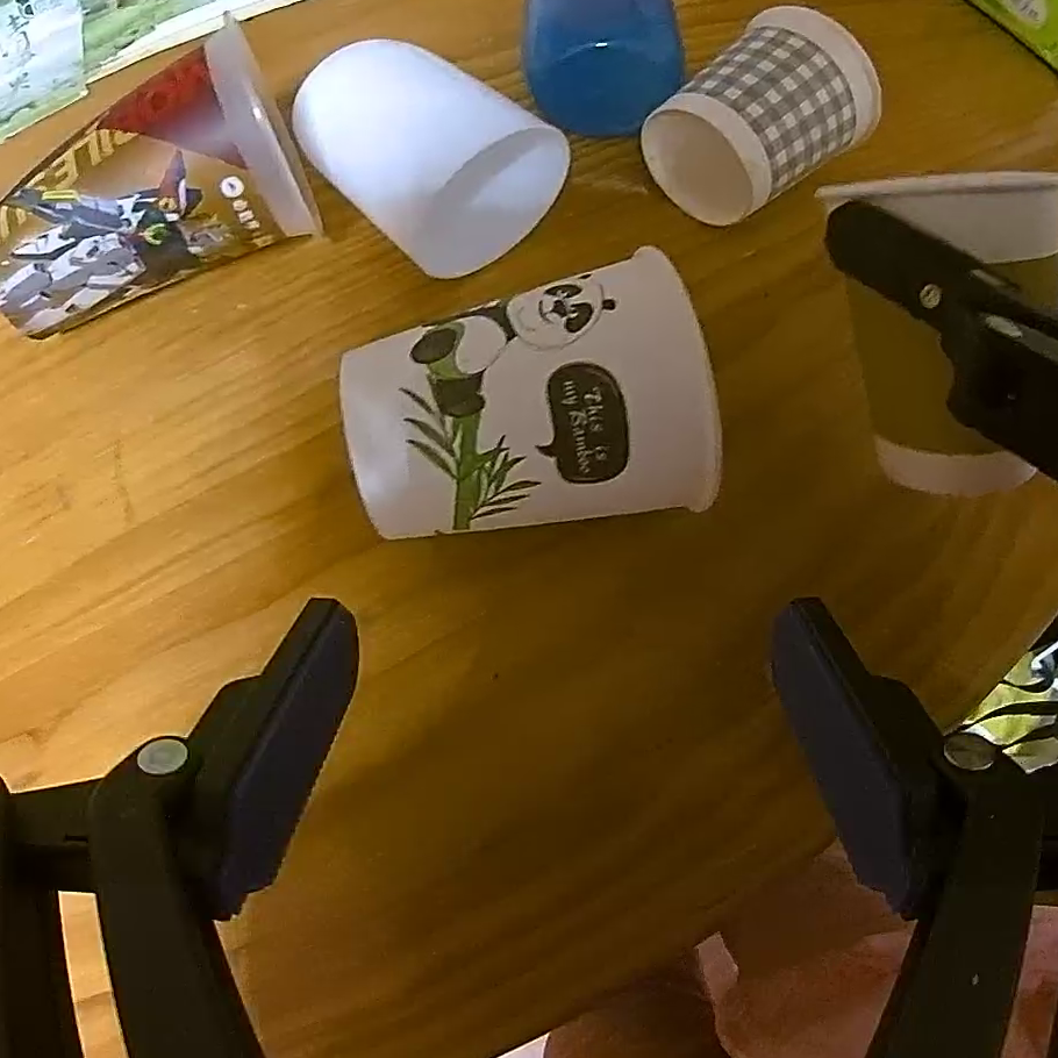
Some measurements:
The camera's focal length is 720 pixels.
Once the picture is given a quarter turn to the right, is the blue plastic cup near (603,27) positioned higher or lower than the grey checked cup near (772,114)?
higher

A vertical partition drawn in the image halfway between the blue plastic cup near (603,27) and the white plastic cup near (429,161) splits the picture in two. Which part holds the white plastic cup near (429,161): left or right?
left

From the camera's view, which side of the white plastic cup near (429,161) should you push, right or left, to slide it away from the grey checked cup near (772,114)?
right

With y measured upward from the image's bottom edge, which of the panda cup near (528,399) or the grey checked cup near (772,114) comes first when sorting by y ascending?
the panda cup

